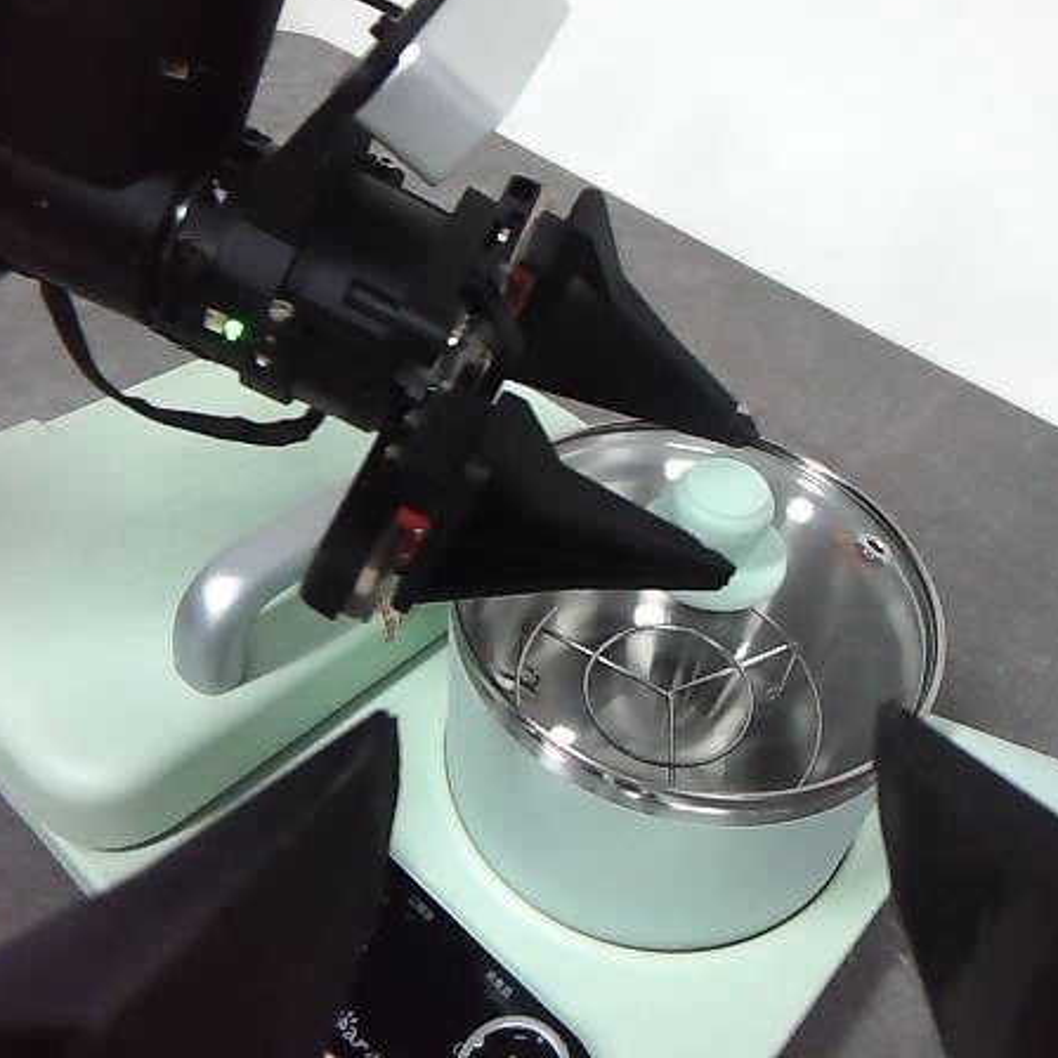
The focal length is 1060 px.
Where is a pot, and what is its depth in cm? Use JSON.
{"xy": [660, 756], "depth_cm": 36.3}
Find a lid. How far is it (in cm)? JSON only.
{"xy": [660, 702], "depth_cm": 38.2}
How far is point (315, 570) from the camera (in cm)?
24.6
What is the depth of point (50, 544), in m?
0.383
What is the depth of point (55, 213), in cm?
23.1
